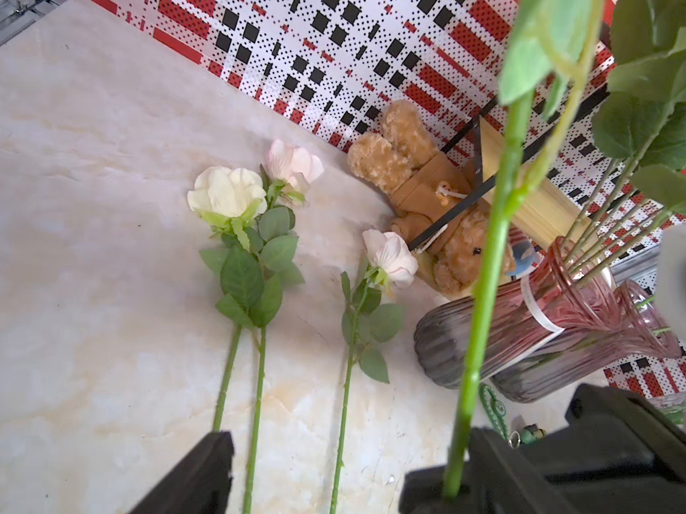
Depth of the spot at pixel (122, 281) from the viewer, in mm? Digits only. 307
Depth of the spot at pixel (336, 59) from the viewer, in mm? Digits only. 524
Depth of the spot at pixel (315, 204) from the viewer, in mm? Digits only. 495
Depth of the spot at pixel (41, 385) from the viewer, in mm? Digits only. 244
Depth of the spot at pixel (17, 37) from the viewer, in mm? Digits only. 366
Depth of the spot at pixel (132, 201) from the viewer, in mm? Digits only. 348
